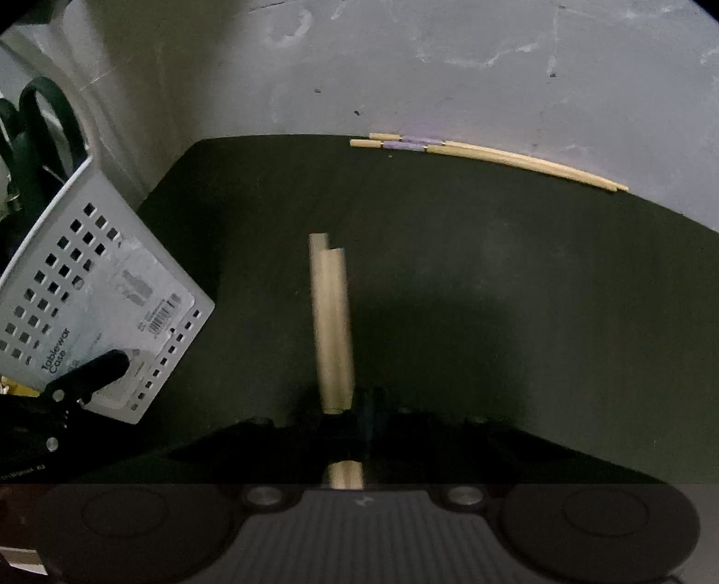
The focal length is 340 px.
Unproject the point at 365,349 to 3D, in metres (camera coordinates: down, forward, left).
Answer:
(0.034, 0.200, -0.004)

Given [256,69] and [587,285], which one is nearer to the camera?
[587,285]

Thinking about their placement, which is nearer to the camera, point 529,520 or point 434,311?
point 529,520

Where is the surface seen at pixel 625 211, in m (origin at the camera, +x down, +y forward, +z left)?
(-0.072, 0.219, -0.224)

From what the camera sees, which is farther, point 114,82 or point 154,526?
point 114,82

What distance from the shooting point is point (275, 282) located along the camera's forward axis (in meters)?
0.23

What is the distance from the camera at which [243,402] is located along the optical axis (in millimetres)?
195

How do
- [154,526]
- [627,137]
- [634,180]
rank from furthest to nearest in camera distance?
[634,180], [627,137], [154,526]

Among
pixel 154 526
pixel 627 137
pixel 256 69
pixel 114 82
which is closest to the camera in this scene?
pixel 154 526

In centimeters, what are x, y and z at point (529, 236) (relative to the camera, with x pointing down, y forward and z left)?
(-4.1, 22.2, -12.1)

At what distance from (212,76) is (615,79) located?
328mm

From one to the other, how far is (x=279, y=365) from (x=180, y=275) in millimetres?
84

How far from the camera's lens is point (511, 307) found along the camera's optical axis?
0.651 feet

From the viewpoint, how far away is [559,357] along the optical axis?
17.8 centimetres

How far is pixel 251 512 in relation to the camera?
47mm

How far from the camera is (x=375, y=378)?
0.19 metres

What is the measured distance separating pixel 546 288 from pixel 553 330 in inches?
1.19

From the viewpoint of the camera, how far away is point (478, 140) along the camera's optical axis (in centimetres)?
24.5

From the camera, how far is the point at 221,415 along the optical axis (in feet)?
0.63

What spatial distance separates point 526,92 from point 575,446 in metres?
0.23

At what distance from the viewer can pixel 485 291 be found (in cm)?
20.7

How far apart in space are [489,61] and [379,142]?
0.406 ft

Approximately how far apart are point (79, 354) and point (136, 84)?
325 millimetres
